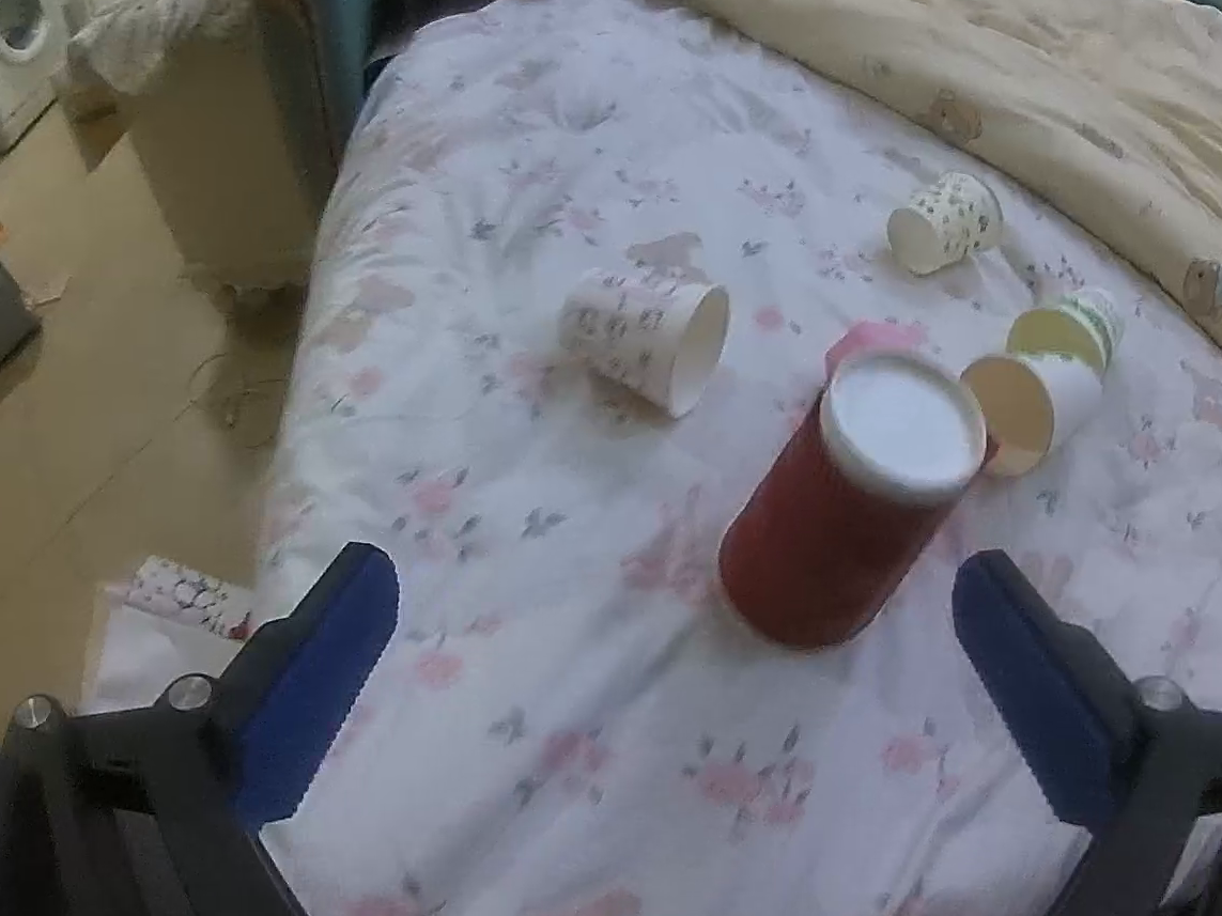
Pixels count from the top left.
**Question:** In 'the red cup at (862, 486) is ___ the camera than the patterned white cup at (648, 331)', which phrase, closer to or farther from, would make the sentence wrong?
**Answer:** farther from

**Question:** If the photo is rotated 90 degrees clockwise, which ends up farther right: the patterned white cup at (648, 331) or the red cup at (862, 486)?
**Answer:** the patterned white cup

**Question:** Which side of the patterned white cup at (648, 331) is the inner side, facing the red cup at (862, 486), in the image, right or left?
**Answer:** right

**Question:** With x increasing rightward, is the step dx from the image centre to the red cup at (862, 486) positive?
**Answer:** yes

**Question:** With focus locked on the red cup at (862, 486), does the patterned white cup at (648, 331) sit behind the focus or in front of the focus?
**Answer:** behind the focus

